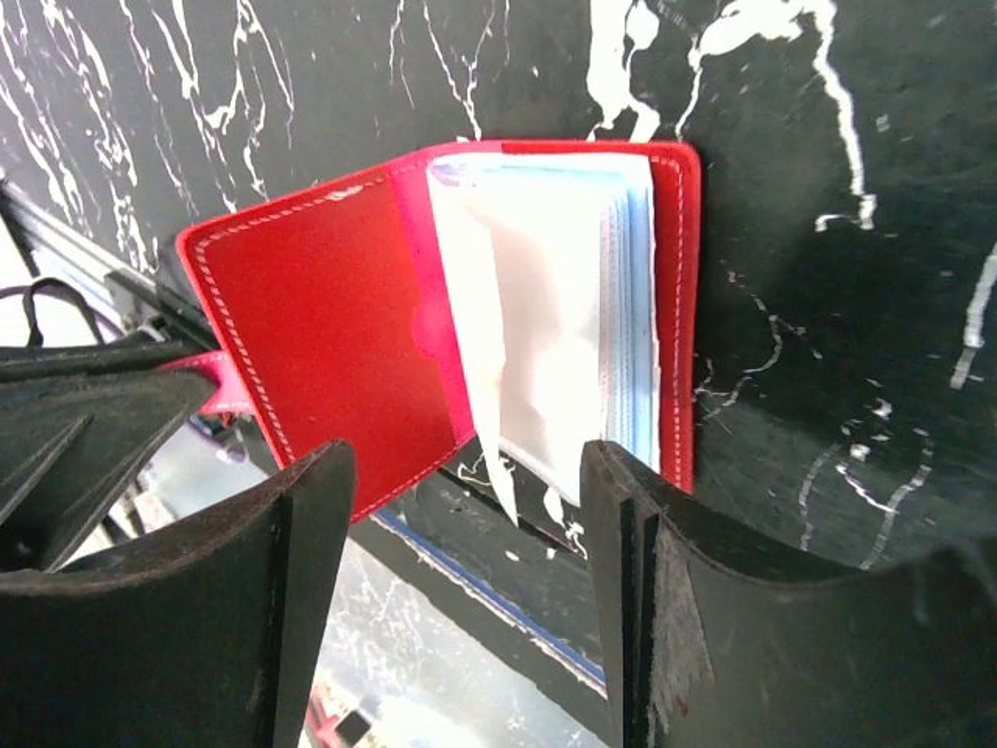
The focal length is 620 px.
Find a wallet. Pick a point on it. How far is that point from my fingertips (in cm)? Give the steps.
Where the fingertips would meet: pixel (466, 449), depth ≈ 14.9 cm
Wallet: pixel (402, 310), depth ≈ 18.7 cm
Ahead = object depth - fingertip depth = 18.7 - 14.9 = 3.8 cm
Right of the fingertips ≈ -2.1 cm
Down from the fingertips ≈ -3.8 cm
Distance = √(ahead² + right² + down²) = √(3.8² + (-2.1)² + (-3.8)²) = 5.8 cm
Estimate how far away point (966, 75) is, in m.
0.103
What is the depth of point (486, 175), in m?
0.167
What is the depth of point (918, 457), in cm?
14.0
